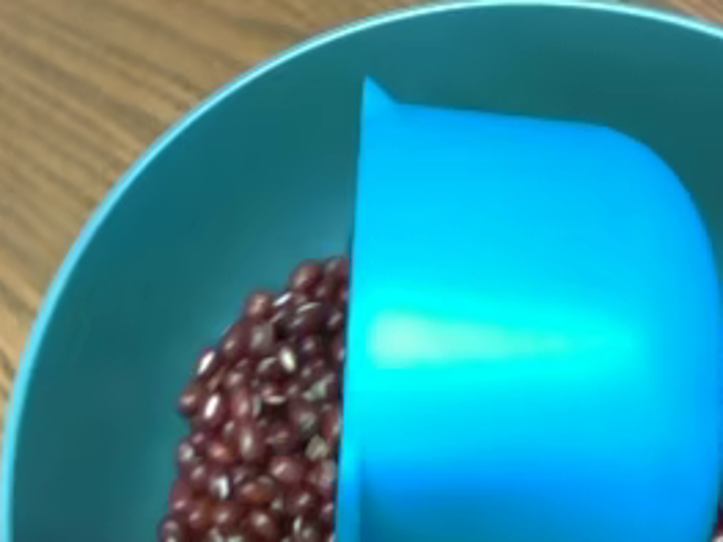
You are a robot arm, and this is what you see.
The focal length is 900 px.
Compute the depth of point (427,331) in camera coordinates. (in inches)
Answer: 3.7 in
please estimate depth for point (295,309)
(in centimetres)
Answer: 18.7 cm
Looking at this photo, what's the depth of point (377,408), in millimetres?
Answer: 93 mm
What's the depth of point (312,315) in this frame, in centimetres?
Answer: 18.6 cm
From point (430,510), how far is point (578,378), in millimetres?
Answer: 21 mm
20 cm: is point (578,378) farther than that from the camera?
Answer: No
